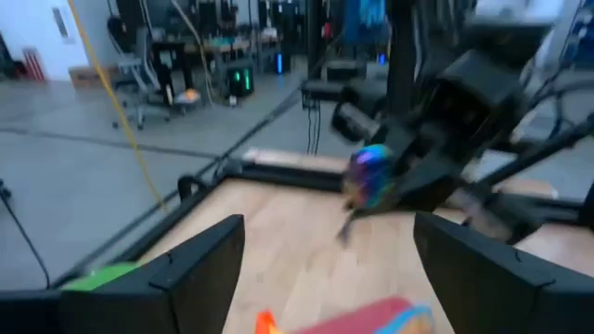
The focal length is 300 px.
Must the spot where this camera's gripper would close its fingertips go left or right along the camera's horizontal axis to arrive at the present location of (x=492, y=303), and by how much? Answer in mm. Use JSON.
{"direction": "right", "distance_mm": 35}

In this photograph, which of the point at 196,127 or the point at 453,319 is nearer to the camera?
the point at 453,319

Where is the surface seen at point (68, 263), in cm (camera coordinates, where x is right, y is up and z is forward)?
(-129.0, -51.8, 165.8)

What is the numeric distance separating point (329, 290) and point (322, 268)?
0.141ft

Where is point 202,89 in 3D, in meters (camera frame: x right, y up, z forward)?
(-1.531, 1.277, 4.746)

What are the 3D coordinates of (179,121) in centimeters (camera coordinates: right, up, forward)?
(-159.0, 65.1, 397.5)

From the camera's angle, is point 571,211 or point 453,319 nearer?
point 453,319

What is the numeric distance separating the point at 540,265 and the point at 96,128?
179.84 inches

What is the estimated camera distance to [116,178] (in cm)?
256.7

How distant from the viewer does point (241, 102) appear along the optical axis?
15.602 ft

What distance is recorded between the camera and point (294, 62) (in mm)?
5979

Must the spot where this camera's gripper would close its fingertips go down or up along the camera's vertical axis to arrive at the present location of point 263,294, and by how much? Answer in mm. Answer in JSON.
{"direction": "down", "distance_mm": 152}

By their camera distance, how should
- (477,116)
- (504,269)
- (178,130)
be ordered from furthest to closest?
(178,130), (477,116), (504,269)

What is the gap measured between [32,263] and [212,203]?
1732mm

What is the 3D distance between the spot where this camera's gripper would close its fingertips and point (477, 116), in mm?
169

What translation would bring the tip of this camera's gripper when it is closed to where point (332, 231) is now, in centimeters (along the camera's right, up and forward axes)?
(4.9, -9.0, 42.3)

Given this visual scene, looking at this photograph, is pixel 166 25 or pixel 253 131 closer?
pixel 253 131

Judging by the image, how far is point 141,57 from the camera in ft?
12.119

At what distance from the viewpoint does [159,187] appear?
241.0 cm

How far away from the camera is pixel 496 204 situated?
0.216 m

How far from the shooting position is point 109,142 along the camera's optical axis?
3.306 meters

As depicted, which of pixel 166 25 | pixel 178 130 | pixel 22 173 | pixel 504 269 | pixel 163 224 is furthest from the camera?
pixel 166 25

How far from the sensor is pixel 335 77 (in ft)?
3.334

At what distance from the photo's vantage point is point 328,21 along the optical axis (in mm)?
984

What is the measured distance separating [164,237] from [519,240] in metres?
0.506

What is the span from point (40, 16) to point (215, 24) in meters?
2.884

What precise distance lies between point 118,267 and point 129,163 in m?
2.782
